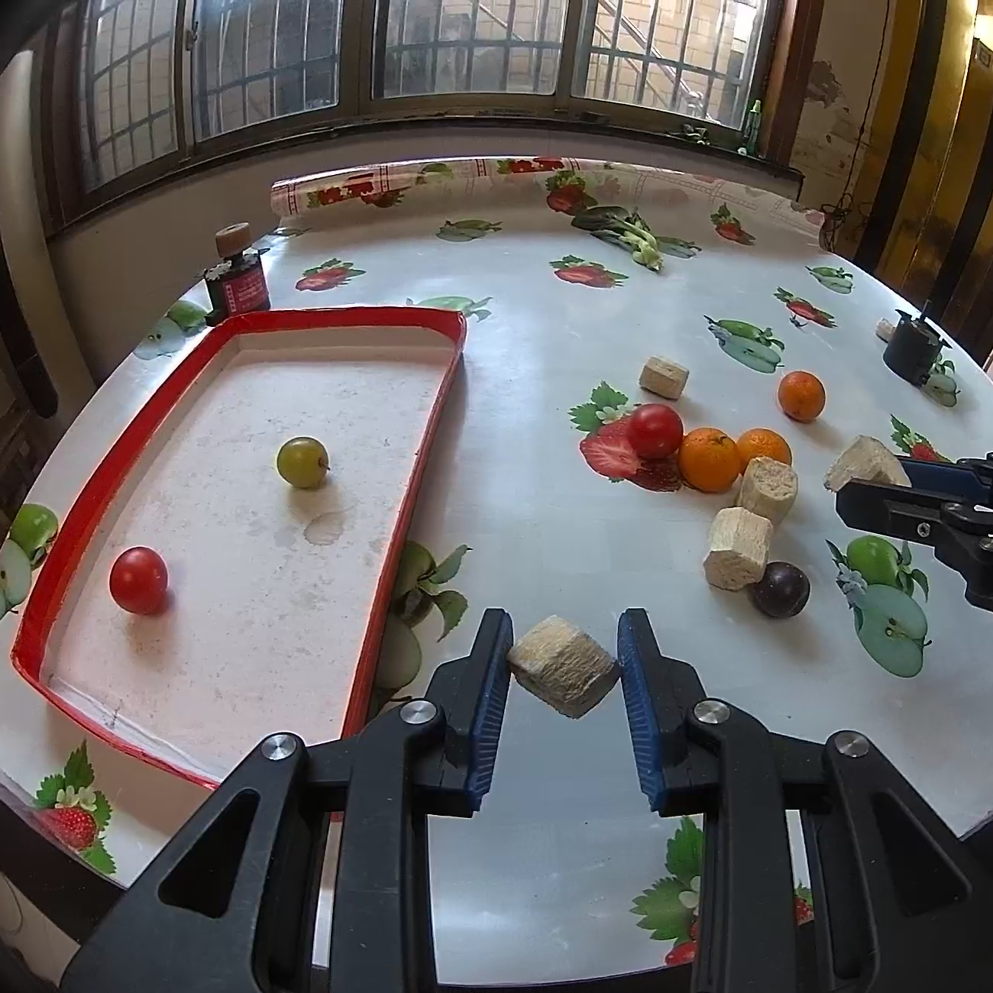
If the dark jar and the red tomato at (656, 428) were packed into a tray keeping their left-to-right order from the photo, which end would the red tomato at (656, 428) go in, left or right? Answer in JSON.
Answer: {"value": "right"}
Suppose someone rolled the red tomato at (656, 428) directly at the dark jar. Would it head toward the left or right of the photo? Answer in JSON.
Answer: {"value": "left"}
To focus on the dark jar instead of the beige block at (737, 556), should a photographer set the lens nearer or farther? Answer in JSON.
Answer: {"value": "farther"}
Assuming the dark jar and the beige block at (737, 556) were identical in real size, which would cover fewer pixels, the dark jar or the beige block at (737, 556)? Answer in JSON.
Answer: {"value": "the dark jar"}
